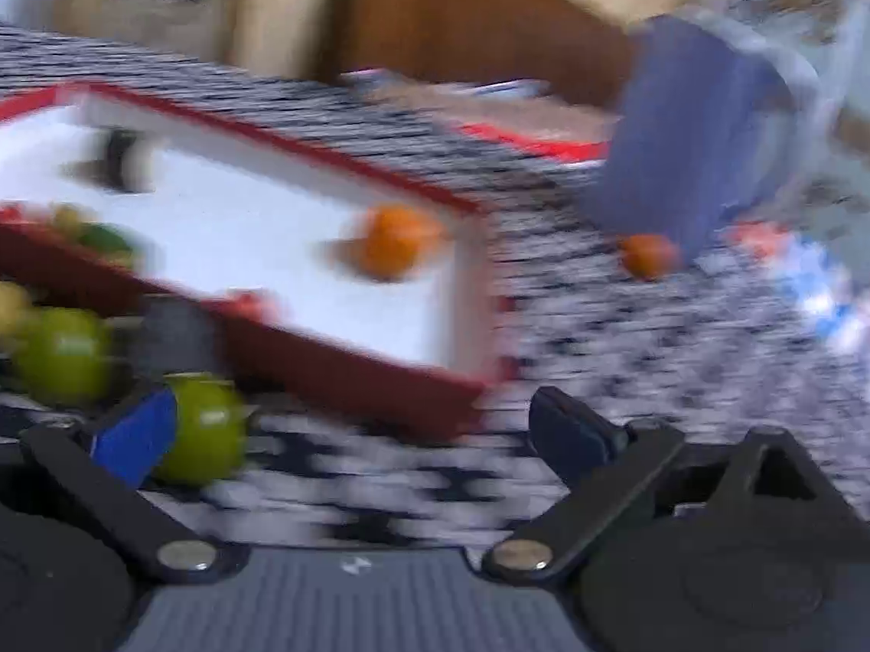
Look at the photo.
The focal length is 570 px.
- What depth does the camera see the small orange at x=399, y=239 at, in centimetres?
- approximately 30.0 cm
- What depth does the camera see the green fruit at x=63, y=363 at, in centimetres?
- approximately 17.3 cm
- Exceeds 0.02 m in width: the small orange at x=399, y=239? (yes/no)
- yes
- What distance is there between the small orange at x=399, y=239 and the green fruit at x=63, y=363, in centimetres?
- approximately 18.2 cm
